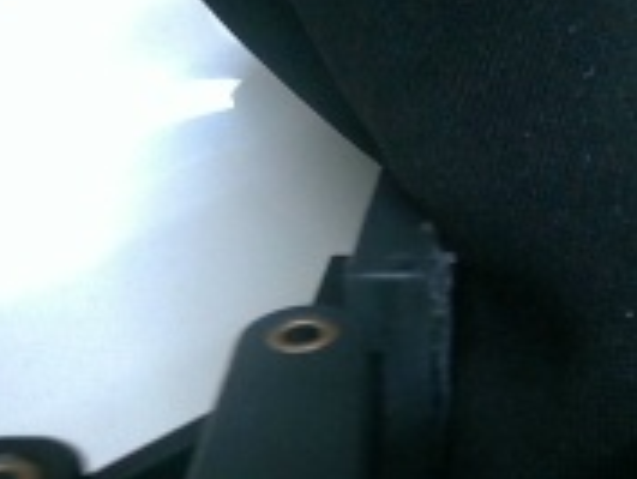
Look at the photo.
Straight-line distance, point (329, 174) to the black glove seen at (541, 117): 7.9 centimeters.
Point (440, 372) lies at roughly 8.4 centimeters from the camera.
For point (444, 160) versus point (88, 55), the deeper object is point (88, 55).
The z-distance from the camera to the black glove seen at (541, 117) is 7.6 centimeters.
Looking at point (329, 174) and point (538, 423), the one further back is point (329, 174).
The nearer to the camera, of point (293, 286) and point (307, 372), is point (307, 372).
